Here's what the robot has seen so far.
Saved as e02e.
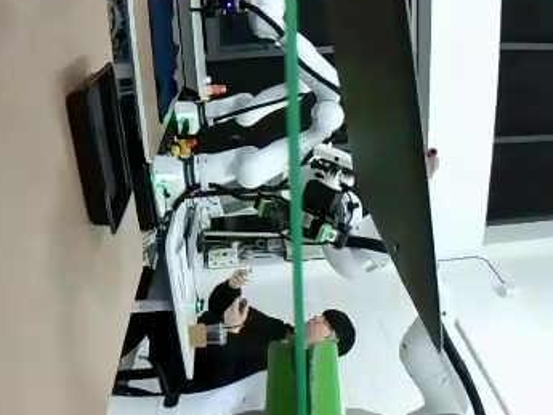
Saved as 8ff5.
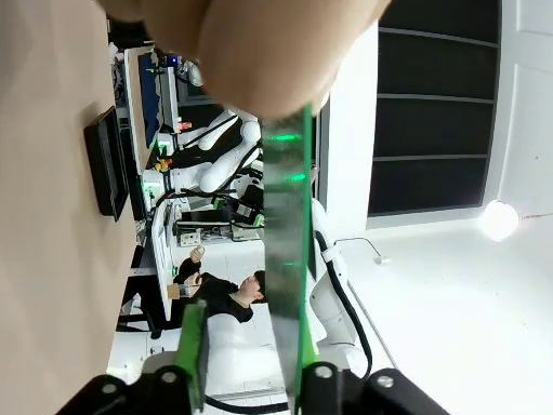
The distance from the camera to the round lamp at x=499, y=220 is 9.4 feet.
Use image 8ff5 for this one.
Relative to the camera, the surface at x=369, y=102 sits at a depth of 15.7 feet.
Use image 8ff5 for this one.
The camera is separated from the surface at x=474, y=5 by 15.0 feet.
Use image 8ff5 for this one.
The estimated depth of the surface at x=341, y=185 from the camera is 17.1 feet.
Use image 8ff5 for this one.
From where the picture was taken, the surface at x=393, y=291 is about 14.5 feet away.
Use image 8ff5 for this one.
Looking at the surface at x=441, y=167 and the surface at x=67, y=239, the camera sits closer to the surface at x=67, y=239.
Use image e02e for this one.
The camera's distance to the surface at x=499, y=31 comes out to 15.2 feet.
